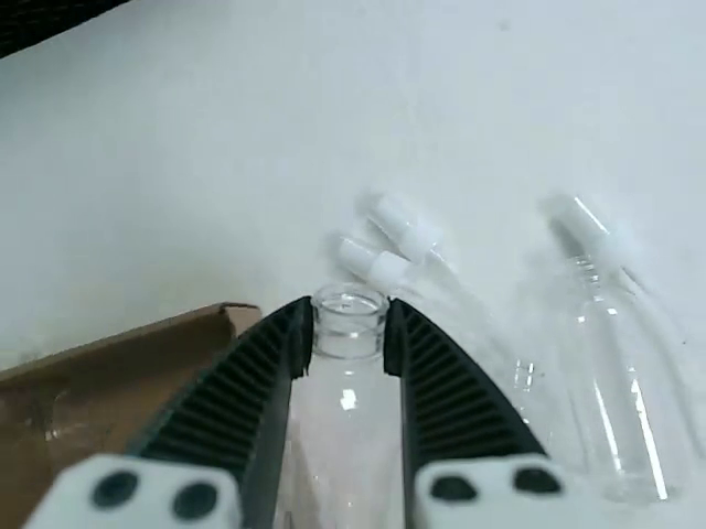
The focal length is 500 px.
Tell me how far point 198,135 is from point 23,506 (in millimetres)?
235

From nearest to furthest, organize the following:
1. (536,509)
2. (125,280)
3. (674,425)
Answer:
(536,509), (674,425), (125,280)

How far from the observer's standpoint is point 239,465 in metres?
0.08

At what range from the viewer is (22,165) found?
34.9cm

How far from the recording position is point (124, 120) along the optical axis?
337mm

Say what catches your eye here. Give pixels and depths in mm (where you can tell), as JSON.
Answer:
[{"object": "capped bottle", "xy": [605, 332], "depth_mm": 260}, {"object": "white table", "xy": [167, 131], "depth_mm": 331}, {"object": "clear bottle", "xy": [348, 413]}]

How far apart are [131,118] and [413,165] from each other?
19.2cm

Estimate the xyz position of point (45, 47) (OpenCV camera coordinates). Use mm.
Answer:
(-214, -149, 356)

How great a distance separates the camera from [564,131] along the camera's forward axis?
279 mm

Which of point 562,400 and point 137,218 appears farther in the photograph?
point 137,218

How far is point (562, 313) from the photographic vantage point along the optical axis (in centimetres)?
26.5

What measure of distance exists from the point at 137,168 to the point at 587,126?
0.28m

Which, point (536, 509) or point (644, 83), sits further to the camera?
point (644, 83)

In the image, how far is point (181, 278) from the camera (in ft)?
1.03

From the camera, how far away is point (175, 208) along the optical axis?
0.32 m

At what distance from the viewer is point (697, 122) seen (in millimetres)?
267

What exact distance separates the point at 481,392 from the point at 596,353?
19.0 cm

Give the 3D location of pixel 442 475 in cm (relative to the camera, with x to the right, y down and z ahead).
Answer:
(1.5, 3.4, 7.8)
